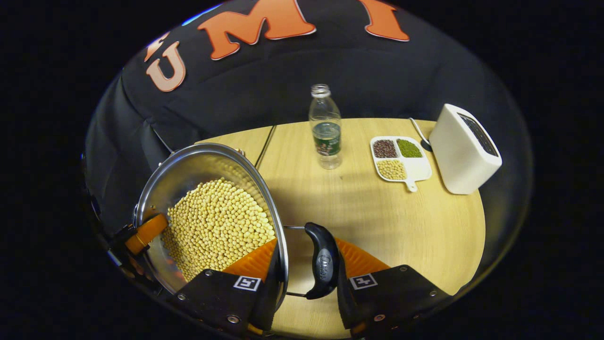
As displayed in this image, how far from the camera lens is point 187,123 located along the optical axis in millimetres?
558

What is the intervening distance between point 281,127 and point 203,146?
0.41m

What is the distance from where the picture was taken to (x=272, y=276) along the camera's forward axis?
0.266ft

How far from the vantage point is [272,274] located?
0.08 metres

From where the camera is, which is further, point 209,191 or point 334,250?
point 209,191

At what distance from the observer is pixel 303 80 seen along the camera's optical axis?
16.14 inches

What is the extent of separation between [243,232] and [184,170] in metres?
0.14

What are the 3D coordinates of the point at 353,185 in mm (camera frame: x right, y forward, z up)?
(123, 340, -3)

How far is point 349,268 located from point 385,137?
0.42 meters

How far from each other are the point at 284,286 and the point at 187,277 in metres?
0.19

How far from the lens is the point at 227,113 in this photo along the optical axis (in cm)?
54.4

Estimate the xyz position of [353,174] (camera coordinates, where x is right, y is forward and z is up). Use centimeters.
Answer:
(13.1, 35.7, 2.9)

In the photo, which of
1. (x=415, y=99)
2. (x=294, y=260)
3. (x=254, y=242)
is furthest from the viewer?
(x=415, y=99)

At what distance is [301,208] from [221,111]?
566 millimetres

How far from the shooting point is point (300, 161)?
0.41 metres

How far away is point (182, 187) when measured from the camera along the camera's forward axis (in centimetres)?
20.8

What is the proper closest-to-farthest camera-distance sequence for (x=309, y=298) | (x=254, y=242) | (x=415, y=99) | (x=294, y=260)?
(x=309, y=298), (x=254, y=242), (x=294, y=260), (x=415, y=99)

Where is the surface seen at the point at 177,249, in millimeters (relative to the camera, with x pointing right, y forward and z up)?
(-206, 178, -124)

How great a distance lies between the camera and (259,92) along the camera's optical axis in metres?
0.46

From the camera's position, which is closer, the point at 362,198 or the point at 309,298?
the point at 309,298

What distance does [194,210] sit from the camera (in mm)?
205

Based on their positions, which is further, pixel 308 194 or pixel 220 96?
pixel 220 96

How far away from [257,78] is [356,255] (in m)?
0.59
